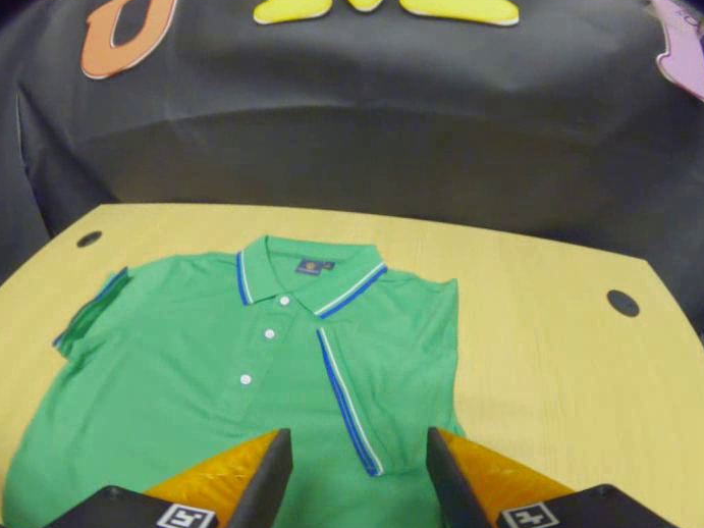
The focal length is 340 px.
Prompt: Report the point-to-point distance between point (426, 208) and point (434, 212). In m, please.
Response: 0.015

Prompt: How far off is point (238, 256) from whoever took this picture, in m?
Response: 0.387

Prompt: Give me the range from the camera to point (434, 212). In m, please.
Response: 0.480

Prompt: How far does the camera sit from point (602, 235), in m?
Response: 0.425

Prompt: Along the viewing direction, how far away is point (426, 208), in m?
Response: 0.477

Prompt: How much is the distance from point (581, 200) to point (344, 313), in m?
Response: 0.402

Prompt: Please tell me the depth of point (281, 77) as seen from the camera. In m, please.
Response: 0.379

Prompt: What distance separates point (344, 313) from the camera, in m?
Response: 0.314

